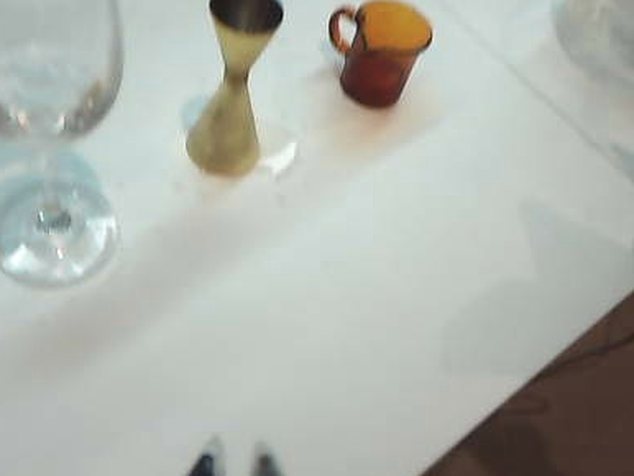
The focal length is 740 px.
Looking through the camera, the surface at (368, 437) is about 43.1 centimeters away.
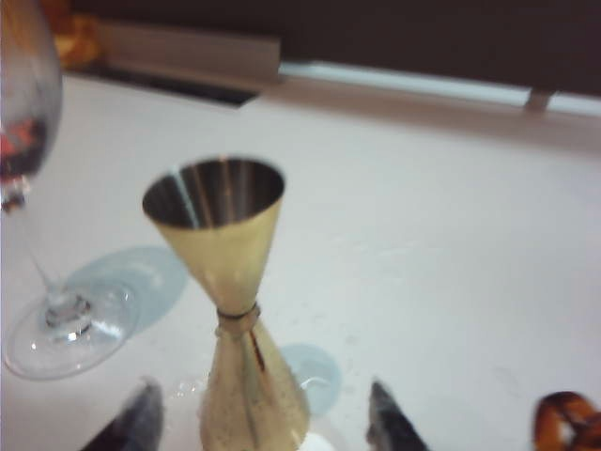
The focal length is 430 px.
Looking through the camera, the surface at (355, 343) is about 23.4 centimeters away.
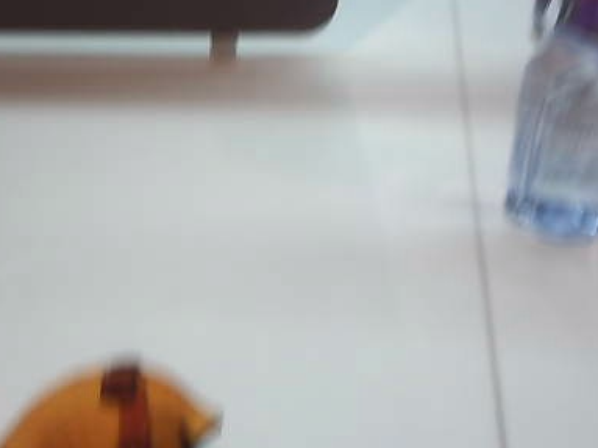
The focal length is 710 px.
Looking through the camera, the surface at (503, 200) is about 41.8 centimeters away.
